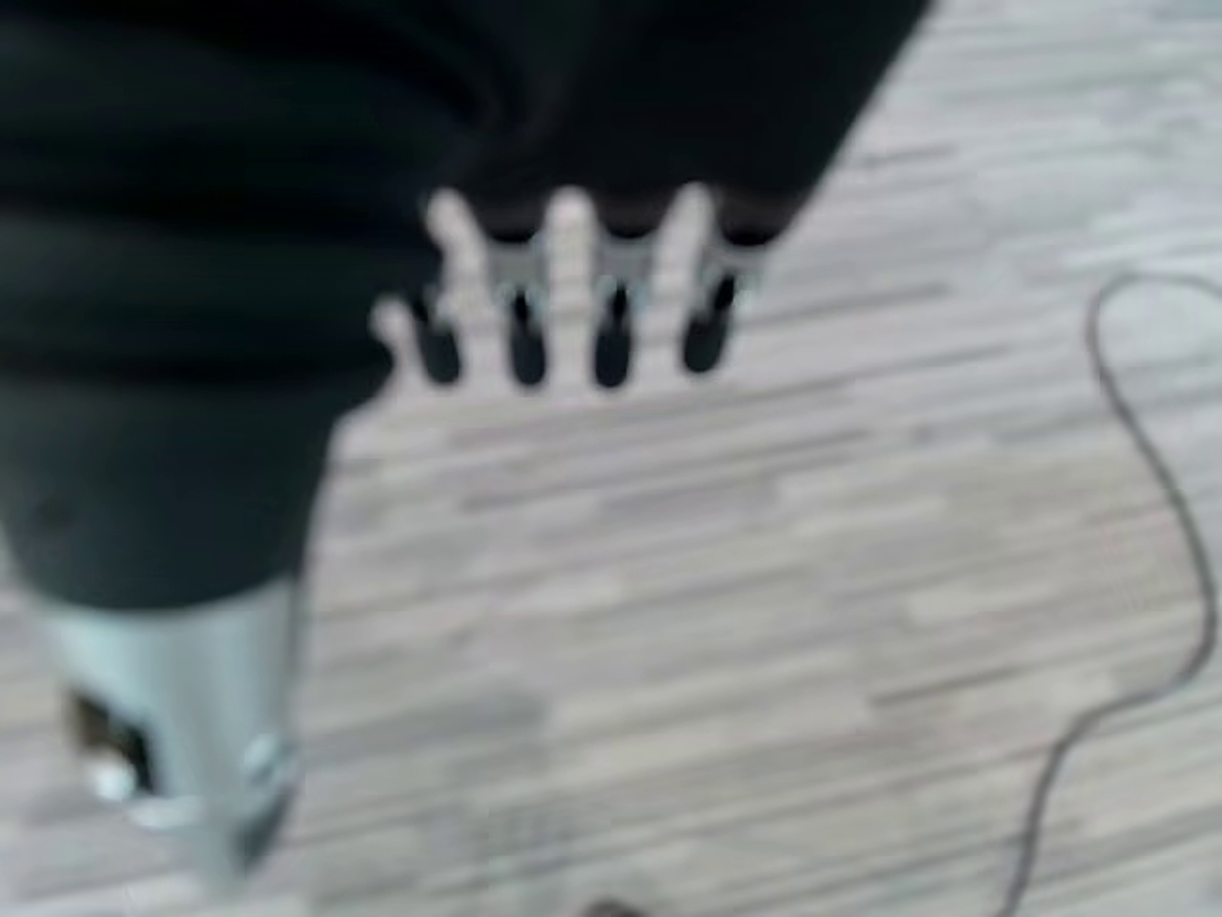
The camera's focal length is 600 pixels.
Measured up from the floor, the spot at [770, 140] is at 58.5 cm.
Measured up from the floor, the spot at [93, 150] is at 58.4 cm.
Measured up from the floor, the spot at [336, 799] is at 0.0 cm.
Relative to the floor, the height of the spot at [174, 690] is 48.0 cm.
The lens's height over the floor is 64.4 cm.
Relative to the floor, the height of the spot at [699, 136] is 58.6 cm.
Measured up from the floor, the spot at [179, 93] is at 58.9 cm.
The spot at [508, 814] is 0.0 cm above the floor.
